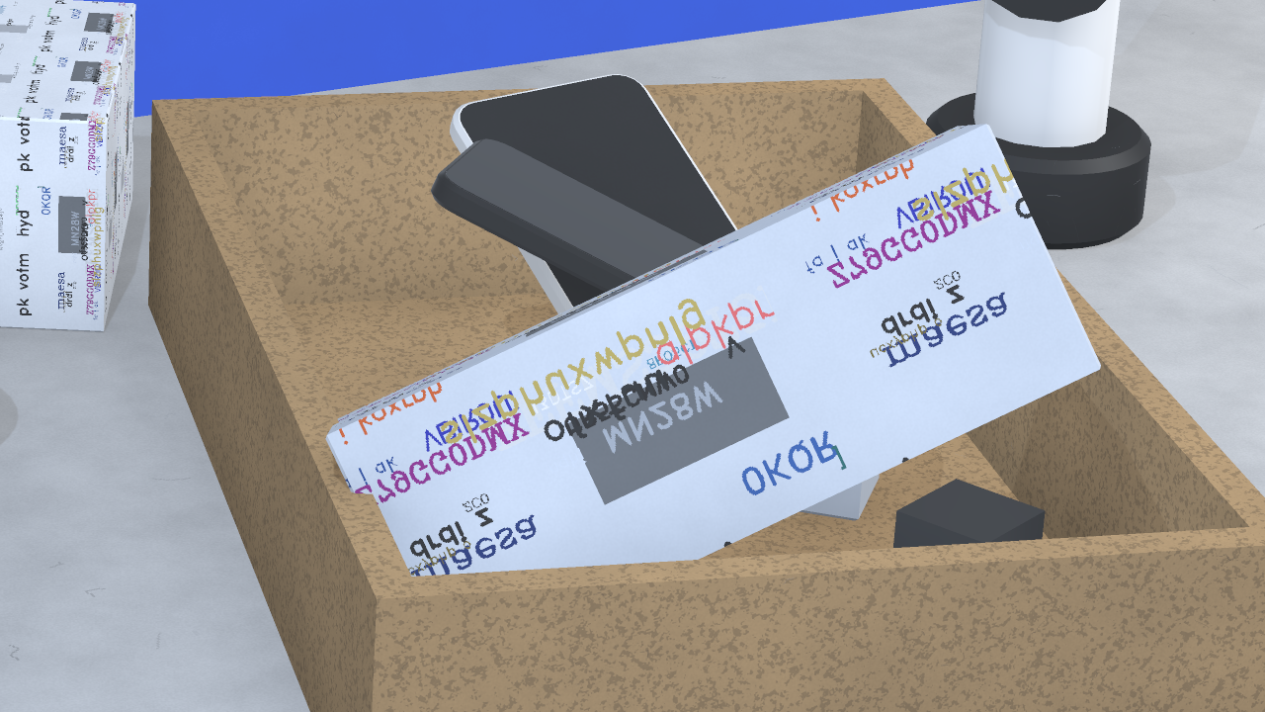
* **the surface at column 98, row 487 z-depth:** 1.34 m
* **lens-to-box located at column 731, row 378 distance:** 1.17 m
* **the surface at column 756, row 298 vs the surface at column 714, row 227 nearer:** the surface at column 756, row 298
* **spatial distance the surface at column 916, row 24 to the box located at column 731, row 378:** 0.66 m
